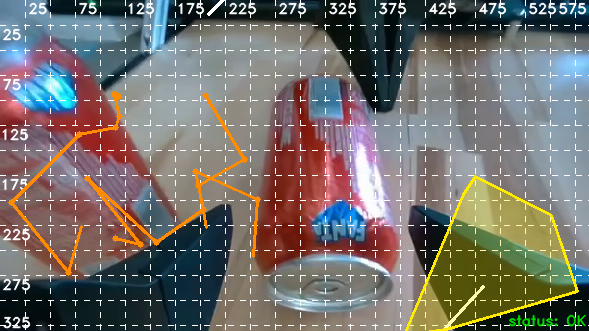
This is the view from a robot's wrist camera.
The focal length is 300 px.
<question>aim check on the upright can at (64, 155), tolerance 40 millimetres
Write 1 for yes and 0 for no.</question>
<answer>0</answer>
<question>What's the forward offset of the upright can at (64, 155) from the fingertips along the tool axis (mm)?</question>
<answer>6 millimetres from the fingertips.</answer>
